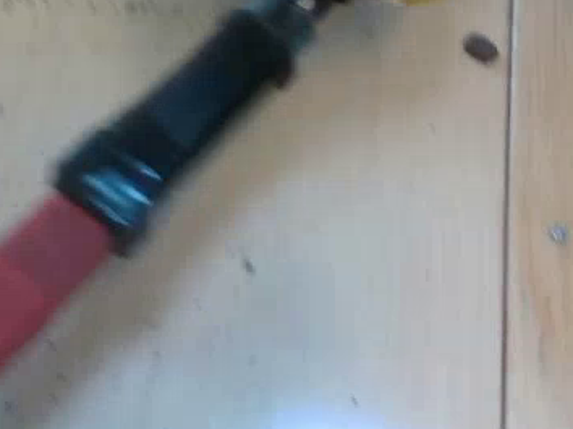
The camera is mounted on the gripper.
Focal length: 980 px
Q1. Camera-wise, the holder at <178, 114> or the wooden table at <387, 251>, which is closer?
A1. The holder.

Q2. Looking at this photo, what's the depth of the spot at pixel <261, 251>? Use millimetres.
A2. 320 mm.

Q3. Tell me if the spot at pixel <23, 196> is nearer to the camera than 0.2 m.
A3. No.

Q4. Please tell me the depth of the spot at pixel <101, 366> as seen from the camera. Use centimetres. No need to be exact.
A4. 30 cm.

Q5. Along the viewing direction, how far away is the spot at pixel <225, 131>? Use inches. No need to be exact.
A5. 10 in.

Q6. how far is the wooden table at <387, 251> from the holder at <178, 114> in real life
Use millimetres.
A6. 101 mm.

